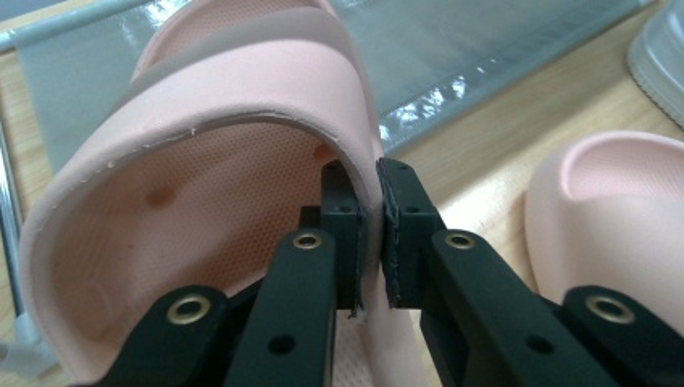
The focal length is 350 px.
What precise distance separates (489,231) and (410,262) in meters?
0.124

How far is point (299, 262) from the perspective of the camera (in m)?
0.069

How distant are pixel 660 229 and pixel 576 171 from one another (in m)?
0.047

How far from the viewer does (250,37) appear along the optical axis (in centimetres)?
11.4

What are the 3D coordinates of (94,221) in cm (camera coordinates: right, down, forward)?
(-7.3, 0.8, 10.2)

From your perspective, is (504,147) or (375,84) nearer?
(504,147)

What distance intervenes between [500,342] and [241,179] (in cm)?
12.4

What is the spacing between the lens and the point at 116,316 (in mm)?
112

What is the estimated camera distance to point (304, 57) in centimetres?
10.8

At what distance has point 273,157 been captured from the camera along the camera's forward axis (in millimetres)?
149

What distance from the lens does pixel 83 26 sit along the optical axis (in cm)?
28.2

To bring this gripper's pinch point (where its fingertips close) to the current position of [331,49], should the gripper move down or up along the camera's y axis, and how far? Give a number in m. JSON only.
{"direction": "up", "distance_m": 0.051}

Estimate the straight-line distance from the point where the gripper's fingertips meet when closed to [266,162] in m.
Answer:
0.057

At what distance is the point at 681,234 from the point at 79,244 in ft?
0.636

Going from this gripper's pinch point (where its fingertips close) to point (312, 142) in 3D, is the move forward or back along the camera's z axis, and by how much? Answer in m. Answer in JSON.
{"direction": "forward", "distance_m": 0.037}

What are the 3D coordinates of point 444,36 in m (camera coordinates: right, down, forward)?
(0.078, -0.120, 0.266)

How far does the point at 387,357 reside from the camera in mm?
94

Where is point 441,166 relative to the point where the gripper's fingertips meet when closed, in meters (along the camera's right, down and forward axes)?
(0.055, -0.011, 0.102)

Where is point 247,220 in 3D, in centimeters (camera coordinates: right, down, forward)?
(-4.0, 1.1, 14.6)

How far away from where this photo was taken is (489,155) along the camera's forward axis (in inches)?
8.41

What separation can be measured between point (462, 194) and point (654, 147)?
0.090 m

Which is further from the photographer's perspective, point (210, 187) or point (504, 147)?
point (504, 147)

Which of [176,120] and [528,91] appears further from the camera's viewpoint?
[528,91]

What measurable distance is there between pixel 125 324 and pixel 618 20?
376 millimetres

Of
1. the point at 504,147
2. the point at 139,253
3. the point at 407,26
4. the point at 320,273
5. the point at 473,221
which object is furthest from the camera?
the point at 407,26

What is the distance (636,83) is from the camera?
241mm

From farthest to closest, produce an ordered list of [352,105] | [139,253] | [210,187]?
[210,187]
[139,253]
[352,105]
